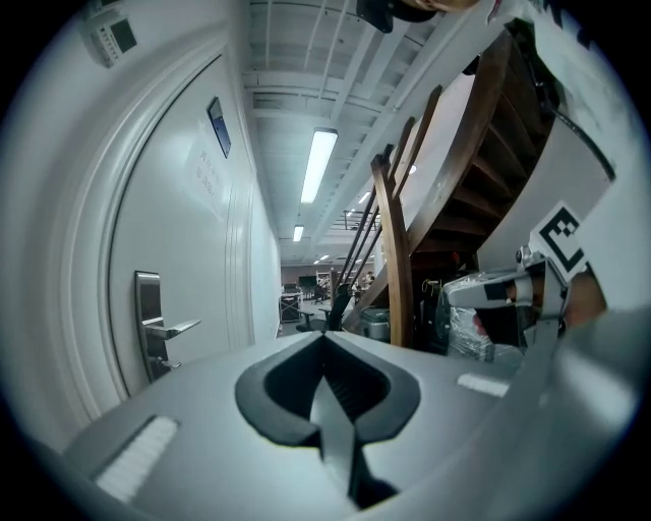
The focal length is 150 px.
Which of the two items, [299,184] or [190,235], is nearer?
[190,235]

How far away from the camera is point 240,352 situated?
0.07 m

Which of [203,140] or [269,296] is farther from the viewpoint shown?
[269,296]

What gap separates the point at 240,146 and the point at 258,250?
0.95 metres

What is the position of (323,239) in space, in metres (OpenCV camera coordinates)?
(-0.006, -0.464, 3.433)

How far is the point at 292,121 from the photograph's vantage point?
105.6 cm

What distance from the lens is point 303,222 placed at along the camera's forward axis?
312.4cm

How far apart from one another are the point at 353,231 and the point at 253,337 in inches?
118.53

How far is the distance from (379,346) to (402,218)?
1336 millimetres

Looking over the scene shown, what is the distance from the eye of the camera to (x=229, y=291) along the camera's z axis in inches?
26.51

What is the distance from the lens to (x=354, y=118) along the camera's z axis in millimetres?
1053

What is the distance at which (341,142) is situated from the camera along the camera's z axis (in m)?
1.34

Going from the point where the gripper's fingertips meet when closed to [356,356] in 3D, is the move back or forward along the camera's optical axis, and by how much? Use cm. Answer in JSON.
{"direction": "back", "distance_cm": 3.7}

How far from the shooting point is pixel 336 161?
5.274ft

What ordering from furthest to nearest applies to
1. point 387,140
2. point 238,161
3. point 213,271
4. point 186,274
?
point 387,140 → point 238,161 → point 213,271 → point 186,274

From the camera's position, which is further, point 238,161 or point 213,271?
point 238,161

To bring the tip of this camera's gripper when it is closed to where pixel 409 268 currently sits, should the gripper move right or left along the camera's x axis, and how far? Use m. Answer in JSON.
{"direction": "right", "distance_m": 0.676}

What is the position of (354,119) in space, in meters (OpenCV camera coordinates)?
(0.267, -1.243, 1.063)

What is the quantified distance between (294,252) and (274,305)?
157.9cm

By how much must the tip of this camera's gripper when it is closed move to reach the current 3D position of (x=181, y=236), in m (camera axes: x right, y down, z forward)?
(-0.403, -0.119, 0.223)

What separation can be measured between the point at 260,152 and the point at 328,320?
2.01 meters

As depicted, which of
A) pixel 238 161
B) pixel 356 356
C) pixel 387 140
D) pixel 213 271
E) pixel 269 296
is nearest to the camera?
pixel 356 356

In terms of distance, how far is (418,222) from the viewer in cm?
105.2

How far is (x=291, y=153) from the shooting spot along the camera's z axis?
1.43m

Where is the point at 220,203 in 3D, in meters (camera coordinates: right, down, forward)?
(-0.451, -0.249, 0.571)

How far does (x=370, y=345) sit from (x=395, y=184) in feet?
4.87

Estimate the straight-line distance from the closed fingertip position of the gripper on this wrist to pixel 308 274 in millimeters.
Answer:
3813
